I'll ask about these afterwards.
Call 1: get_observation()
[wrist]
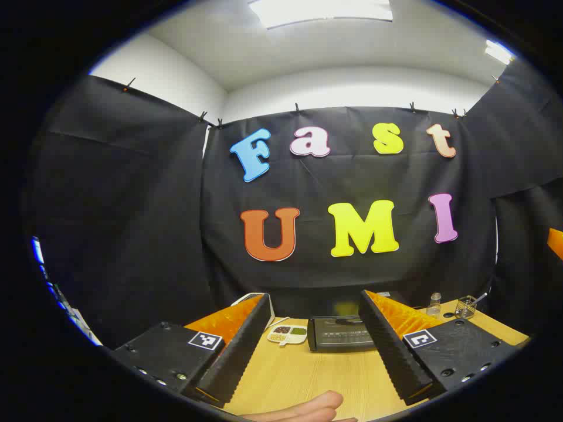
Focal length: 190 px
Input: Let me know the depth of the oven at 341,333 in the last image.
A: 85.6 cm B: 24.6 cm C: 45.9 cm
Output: C
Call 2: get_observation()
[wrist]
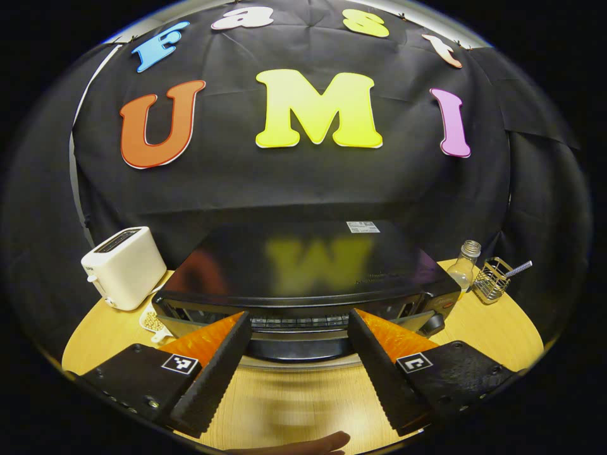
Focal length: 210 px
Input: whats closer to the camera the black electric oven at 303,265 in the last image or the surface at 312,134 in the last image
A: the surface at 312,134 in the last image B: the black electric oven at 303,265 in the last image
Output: B
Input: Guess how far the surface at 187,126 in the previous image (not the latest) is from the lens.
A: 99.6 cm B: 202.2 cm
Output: A
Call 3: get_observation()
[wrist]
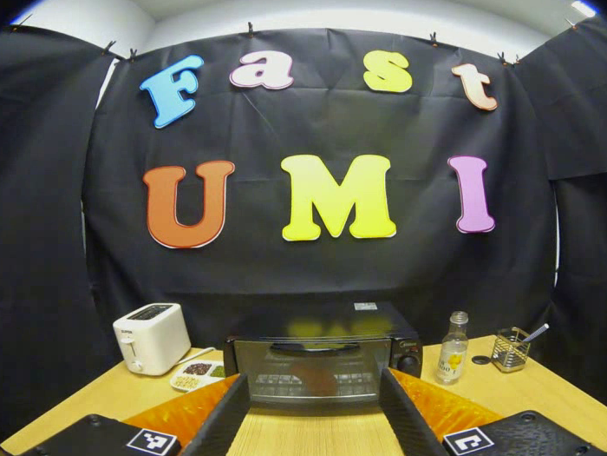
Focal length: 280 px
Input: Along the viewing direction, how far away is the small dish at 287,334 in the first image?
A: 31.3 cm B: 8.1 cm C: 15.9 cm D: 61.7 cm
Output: D
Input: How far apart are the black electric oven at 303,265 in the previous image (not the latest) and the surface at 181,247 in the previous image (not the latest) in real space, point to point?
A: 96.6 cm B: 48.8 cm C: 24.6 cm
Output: B
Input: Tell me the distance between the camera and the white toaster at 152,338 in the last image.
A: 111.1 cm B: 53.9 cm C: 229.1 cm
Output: B
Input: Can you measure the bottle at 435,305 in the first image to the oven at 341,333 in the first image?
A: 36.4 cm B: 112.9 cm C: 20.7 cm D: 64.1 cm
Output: A
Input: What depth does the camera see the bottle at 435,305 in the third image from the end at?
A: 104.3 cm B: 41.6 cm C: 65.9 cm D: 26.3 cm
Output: B
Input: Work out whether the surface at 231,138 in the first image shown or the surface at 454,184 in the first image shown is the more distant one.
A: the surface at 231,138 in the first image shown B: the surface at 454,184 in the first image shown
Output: A
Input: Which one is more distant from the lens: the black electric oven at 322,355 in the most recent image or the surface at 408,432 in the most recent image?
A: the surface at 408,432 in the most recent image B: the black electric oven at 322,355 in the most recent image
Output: B
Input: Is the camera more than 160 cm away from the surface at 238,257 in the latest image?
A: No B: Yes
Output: A
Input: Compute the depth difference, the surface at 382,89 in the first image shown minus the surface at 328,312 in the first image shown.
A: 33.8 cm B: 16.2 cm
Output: A
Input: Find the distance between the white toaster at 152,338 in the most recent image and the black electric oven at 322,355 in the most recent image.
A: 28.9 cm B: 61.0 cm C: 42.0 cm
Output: C
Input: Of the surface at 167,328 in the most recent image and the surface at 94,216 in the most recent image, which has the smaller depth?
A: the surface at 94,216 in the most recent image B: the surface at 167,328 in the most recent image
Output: B
